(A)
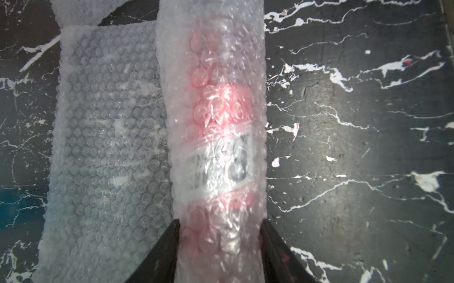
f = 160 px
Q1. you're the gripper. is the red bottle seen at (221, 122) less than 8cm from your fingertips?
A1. yes

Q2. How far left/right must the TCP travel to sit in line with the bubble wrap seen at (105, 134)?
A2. left 12.4cm

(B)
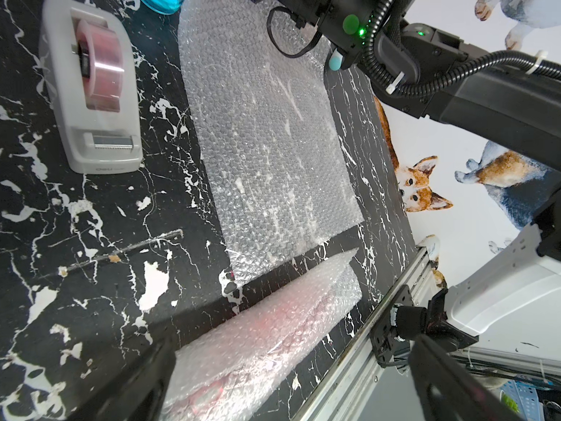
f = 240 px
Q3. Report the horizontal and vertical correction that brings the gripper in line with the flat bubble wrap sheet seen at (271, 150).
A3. left 3.4cm, up 0.1cm

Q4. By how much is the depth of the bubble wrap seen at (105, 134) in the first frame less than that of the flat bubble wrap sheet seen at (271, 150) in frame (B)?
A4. 19.5cm

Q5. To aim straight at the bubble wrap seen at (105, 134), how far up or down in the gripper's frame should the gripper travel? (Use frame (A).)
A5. up 1.5cm

